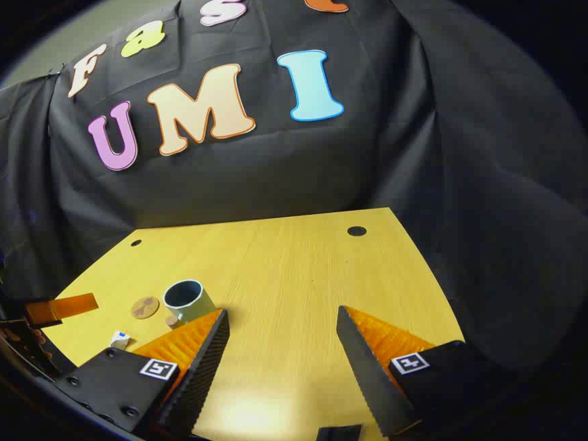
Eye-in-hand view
I'd like the distance from the camera to the point at column 341, row 260. (in centimeters)
=> 48.4 cm
Who's closer to the camera, the point at column 181, row 360 or the point at column 164, row 215?
=> the point at column 181, row 360
What distance is the point at column 190, row 214 from the camera at (centimeters)?
=> 81.8 cm
Which is nearer in depth, the point at column 408, row 339 or the point at column 156, row 253?
=> the point at column 408, row 339
distance camera the point at column 385, row 112
(in centimeters)
=> 59.7 cm
Distance between the point at column 156, row 253 and the point at column 190, row 214 please
(in centimeters)
=> 24.1 cm
What is the direct line distance between the point at column 408, row 339 and the point at column 385, row 112 (centimeters)?
=> 73.8 cm
